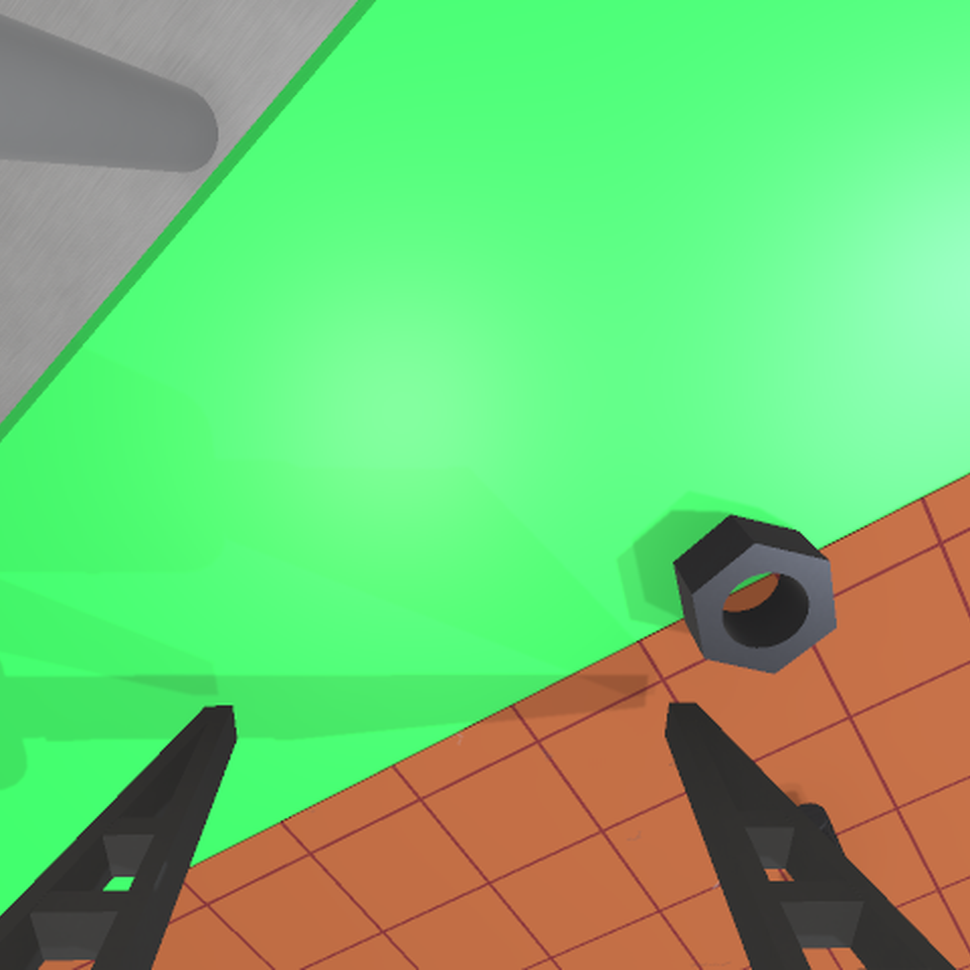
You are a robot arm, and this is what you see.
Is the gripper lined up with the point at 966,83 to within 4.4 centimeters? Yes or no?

No.

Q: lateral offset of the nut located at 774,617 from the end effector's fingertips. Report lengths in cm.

Approximately 4.9 centimeters to the right.

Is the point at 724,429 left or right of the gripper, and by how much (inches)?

For the point at 724,429: 1.5 inches to the right.

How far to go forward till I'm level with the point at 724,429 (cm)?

0.8 centimeters along the approach axis.

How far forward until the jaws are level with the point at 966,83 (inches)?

Approximately 0.3 inches.

